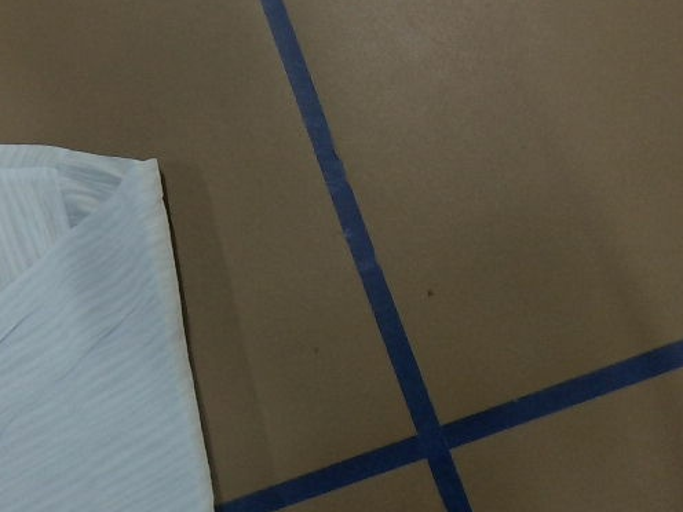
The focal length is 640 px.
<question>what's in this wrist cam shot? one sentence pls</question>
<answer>A brown surface with crossing strips of dark blue tape, and a folded piece of pale, finely striped or ribbed fabric at the left edge.</answer>
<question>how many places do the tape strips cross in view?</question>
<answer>just one</answer>
<question>what's the real distance the blue tape cross at (x=426, y=438) to the spot at pixel (x=357, y=373)</question>
<answer>3.9 centimetres</answer>
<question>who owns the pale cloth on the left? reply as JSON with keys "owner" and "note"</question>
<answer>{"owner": null, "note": "can't tell who owns it from the photo"}</answer>
